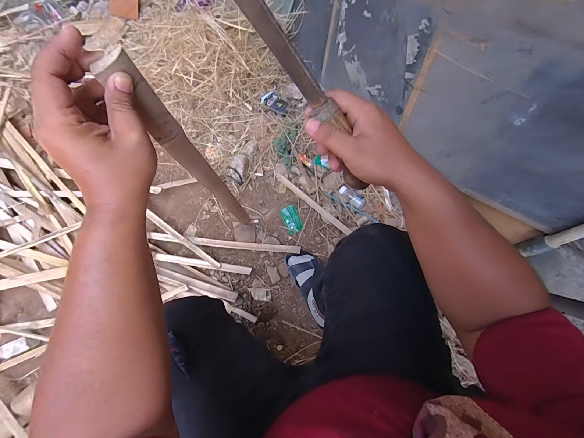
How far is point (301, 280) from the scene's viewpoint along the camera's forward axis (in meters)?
0.813

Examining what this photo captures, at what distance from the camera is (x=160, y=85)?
105.5cm

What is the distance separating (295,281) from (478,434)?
0.628 metres

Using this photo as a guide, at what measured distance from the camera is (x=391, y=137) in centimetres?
27.6

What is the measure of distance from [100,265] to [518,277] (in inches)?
17.02

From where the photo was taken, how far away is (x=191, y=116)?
107.3 cm

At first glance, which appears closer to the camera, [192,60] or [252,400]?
[252,400]

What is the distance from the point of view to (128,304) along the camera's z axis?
24.0 centimetres

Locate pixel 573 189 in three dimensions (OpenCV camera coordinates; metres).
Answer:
(0.629, -0.066, 0.594)

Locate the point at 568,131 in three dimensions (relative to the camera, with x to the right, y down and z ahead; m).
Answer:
(0.549, -0.174, 0.529)

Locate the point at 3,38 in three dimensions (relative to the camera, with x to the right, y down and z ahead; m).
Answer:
(-1.334, -0.833, 1.229)

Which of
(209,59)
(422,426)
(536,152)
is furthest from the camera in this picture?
(209,59)

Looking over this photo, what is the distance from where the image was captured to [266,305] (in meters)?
0.832

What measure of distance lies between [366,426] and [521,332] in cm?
19.6

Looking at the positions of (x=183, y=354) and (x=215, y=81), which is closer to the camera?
(x=183, y=354)

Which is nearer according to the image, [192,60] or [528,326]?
[528,326]

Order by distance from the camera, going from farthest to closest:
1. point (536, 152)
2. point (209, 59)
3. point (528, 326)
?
point (209, 59) → point (536, 152) → point (528, 326)

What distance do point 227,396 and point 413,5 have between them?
877mm

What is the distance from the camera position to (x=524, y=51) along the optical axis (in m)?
0.495

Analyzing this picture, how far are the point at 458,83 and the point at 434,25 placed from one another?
13.7cm

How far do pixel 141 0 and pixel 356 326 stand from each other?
1.790 m

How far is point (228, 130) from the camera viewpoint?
1.060 m

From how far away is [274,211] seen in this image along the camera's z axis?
949 mm
